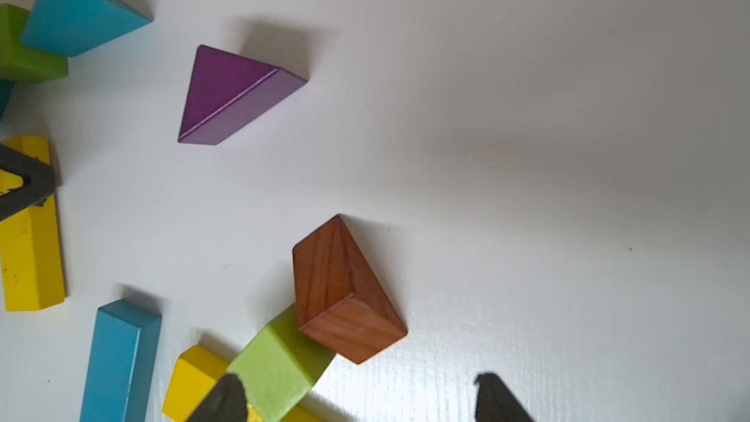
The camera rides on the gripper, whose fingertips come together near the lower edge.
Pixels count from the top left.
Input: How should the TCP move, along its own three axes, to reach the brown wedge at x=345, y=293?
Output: Left 0.3 centimeters, down 2.1 centimeters, forward 5.8 centimeters.
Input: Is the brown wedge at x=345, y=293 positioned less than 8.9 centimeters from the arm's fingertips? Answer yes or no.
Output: Yes.
